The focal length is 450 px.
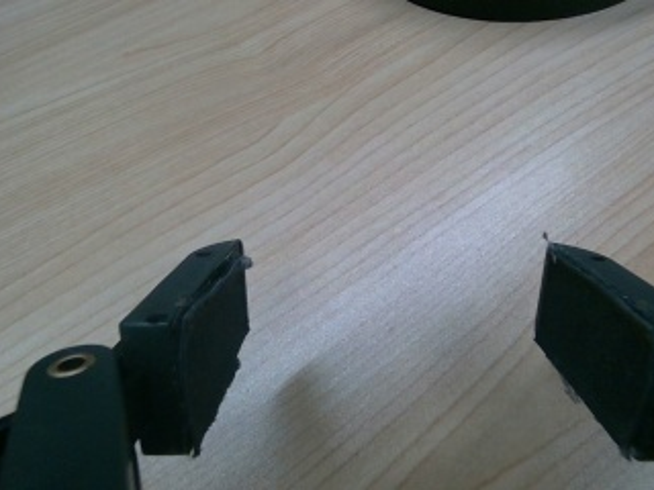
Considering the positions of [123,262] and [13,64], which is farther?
[13,64]

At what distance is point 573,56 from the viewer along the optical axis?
0.567 ft

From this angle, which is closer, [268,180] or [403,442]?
[403,442]

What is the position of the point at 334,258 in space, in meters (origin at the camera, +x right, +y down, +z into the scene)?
(0.002, 0.004, 0.138)

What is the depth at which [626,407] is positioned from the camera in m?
0.068

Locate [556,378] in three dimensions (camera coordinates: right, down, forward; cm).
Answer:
(5.8, 3.4, 10.8)

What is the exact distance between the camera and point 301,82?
0.188 m

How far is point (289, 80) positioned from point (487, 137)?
0.285 feet

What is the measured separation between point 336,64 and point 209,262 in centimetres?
13.4

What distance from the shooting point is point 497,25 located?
0.191 meters

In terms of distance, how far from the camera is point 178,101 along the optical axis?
0.631 feet

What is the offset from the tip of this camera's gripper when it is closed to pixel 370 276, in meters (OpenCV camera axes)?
(-0.002, 0.002, 0.020)

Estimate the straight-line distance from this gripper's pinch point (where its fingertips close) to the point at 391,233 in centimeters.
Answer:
2.9

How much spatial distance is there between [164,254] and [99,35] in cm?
15.1

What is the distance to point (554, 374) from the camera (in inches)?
4.27

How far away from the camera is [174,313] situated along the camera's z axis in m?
0.070

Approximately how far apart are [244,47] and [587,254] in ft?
0.585

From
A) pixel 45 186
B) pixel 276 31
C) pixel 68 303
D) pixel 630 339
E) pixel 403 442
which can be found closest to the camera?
pixel 630 339

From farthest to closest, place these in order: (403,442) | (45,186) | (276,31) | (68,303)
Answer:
(276,31)
(45,186)
(68,303)
(403,442)

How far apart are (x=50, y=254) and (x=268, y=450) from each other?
10.3 cm

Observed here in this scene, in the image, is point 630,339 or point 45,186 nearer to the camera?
point 630,339

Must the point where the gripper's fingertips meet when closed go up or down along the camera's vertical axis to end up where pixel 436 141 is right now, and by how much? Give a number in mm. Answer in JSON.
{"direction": "up", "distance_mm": 45}

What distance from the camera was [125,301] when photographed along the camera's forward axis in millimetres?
140

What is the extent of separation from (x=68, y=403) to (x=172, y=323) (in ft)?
0.053

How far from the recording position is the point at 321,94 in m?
0.182

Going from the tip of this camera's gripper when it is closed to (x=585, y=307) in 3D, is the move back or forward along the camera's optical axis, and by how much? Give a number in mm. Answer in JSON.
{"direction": "back", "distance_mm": 36}

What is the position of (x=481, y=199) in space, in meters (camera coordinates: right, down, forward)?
(0.050, -0.015, 0.142)
